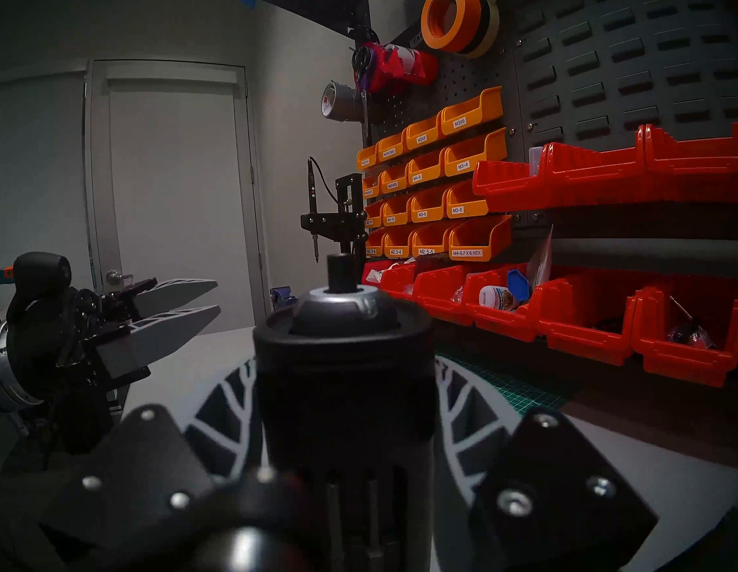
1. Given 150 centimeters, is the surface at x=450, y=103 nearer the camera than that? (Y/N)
Y
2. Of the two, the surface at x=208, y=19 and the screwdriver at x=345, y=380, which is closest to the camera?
The screwdriver at x=345, y=380 is in front.
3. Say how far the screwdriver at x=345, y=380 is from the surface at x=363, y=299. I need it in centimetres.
2.7 centimeters or so.
